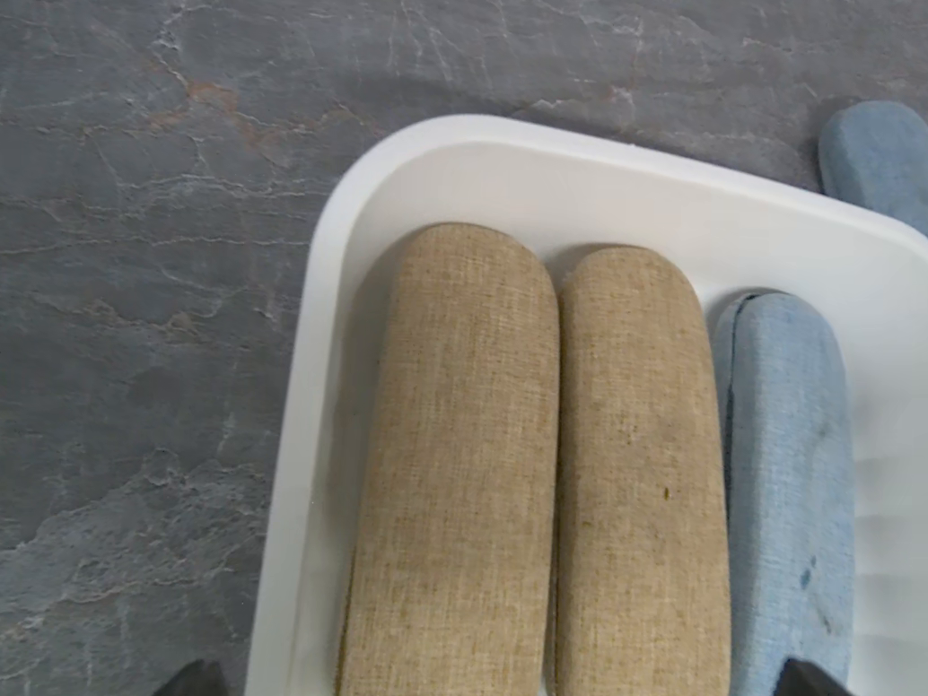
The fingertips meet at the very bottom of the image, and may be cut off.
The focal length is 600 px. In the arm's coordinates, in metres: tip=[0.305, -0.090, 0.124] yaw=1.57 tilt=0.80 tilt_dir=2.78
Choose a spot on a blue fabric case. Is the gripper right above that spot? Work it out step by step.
Blue fabric case: pixel (894, 184)
Going straight down, the gripper lands at: (406, 610)
Error right in the image ≈ 0.230 m
Error up in the image ≈ 0.167 m
Image right, in the arm's axes = (cos(yaw), sin(yaw)) = (cos(1.57), sin(1.57)) = (0.001, 1.000)
Image up, in the arm's axes = (-sin(yaw), cos(yaw)) = (-1.000, 0.001)
Move = error right × image right + error up × image up = 0.230 × (0.001, 1.000) + 0.167 × (-1.000, 0.001) = (-0.167, 0.230) m
Target = tip + move = (0.305, -0.090) + (-0.167, 0.230) = (0.138, 0.140) m
Length of the move = √((-0.167)² + 0.230²) = 0.284 m
Lined up (within 0.02 m)? 0.284 ≥ 0.02, so no
